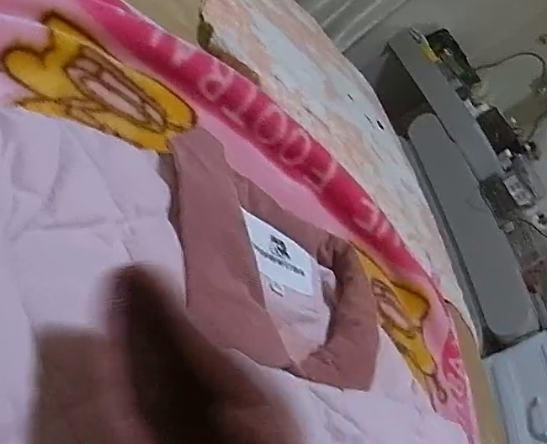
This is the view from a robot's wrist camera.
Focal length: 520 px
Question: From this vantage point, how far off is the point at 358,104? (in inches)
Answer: 51

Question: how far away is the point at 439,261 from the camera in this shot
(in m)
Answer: 1.03

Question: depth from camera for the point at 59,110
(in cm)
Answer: 34

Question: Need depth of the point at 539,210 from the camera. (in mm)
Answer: 2180

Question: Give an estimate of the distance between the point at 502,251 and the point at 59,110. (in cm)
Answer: 178

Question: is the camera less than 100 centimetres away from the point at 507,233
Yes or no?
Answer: No.

